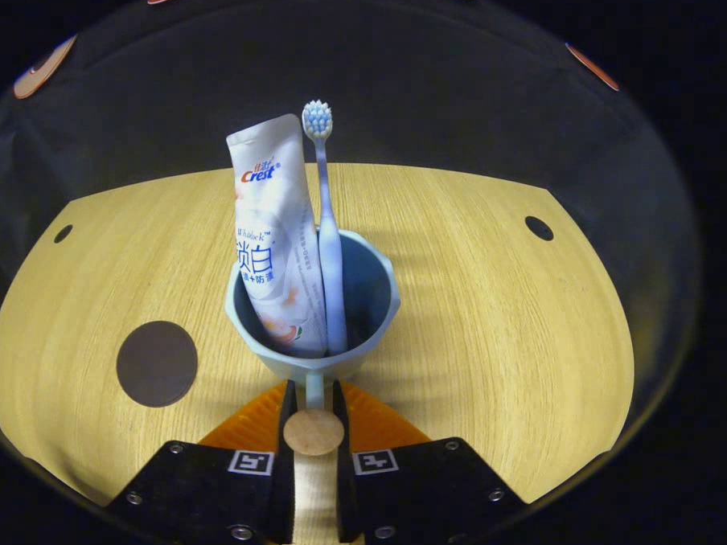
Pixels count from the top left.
Give me the depth of the point at (259, 462). Use cm. Answer: 5.4
Which is the more distant of the point at (345, 170) and the point at (325, 238)? Answer: point at (345, 170)
does the point at (121, 305) sit closer to the lens than the point at (384, 162) does Answer: yes
